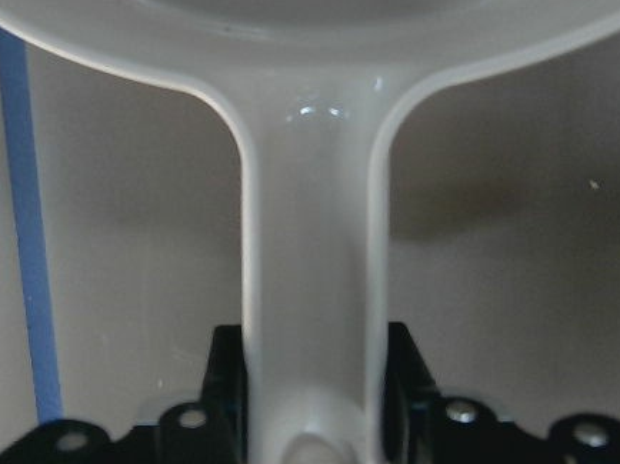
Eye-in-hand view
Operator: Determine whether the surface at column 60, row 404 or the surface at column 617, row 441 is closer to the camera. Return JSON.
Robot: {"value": "surface at column 617, row 441"}
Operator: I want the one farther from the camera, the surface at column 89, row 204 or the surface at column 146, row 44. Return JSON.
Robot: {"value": "surface at column 89, row 204"}
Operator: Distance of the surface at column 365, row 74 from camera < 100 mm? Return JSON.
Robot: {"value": false}
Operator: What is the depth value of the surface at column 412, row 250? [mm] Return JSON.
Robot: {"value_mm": 210}
